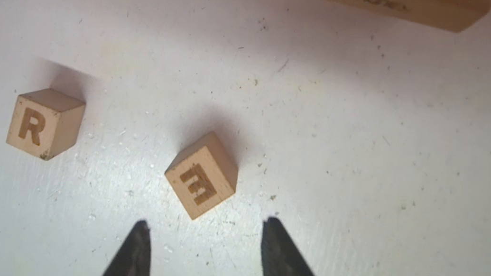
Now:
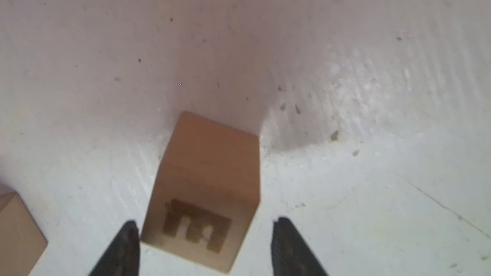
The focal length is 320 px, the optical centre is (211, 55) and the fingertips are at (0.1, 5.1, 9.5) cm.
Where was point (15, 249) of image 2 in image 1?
[69, 133]
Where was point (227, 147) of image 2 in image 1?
[225, 163]
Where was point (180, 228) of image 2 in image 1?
[189, 180]
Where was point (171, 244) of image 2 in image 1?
[178, 185]
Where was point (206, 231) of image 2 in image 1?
[200, 190]
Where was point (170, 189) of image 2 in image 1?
[199, 158]
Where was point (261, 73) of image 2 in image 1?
[261, 142]
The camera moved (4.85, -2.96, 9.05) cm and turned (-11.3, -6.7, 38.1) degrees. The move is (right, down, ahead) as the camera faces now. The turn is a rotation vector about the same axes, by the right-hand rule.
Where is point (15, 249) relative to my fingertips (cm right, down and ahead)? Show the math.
In image 1: (69, 133)
Lens distortion: small
With the camera's turn undone = (69, 133) rotated by (11.3, 6.7, -38.1) degrees = (167, 124)
Disparity in x = 167 - 15 = 152 px
Pixels from centre = 167 - 211 = -44 px
Depth = (focal length · move right - pixels from centre · move ahead) / disparity = (320 · 4.85 - (-44) · 9.05) / 152 = (1552 - (-398.2)) / 152 = 1950.2 / 152 = 12.8 cm
Right of the camera ≈ -7.9 cm
Down from the camera ≈ 7.3 cm
From the fingertips = (right, down, depth) - fingertips = (-7.9, 7.3, 12.8) - (0.1, 5.1, 9.5) = (-8.0, 2.2, 3.3) cm
Is that point where the fingertips would close? no
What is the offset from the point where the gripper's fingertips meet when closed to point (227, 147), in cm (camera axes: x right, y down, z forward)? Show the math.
In image 1: (225, 163)
Lens distortion: small
With the camera's turn undone = (225, 163) rotated by (11.3, 6.7, -38.1) degrees = (302, 60)
Disparity in y = 60 - 147 = -87 px
Pixels from centre = 60 - 55 = 5 px
Depth = (focal length · move down - pixels from centre · move ahead) / disparity = (320 · (-2.96) - 5 · 9.05) / (-87) = (-947.2 - 45.25) / (-87) = -992.45 / (-87) = 11.4 cm
Right of the camera ≈ 0.6 cm
Down from the camera ≈ 3.1 cm
From the fingertips = (right, down, depth) - fingertips = (0.6, 3.1, 11.4) - (0.1, 5.1, 9.5) = (0.5, -2.0, 1.9) cm
Is that point where the fingertips would close? no
